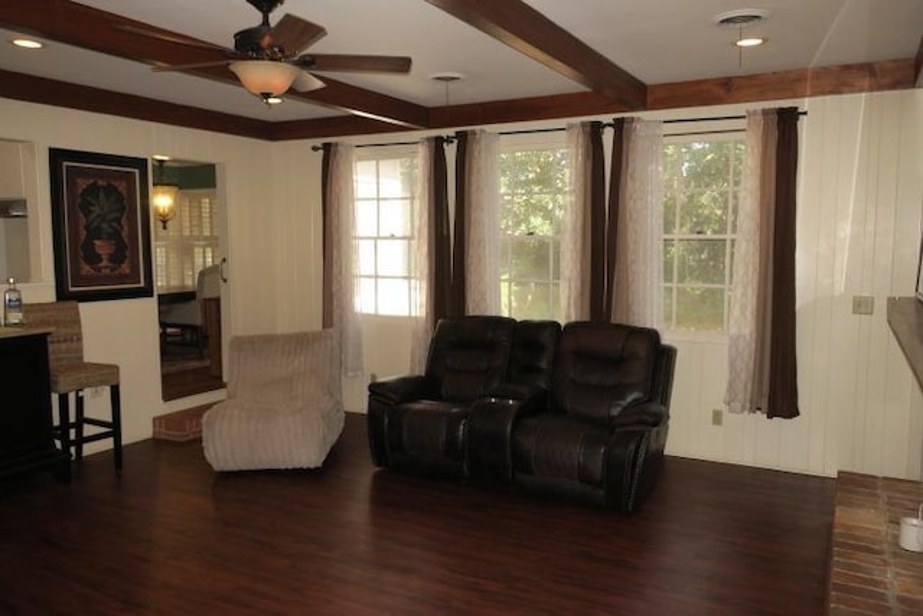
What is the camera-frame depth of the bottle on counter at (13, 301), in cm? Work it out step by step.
Edges: (12, 277), (13, 325)
Physical size parallel to the image plane ~ 28.9 cm
Apparent size = sqrt((13 - 12)**2 + (325 - 277)**2) = 48 px
Focal length ~ 730 px
Depth = focal length * physical size / apparent size = 730 * 28.9 / 48 = 439.5 cm
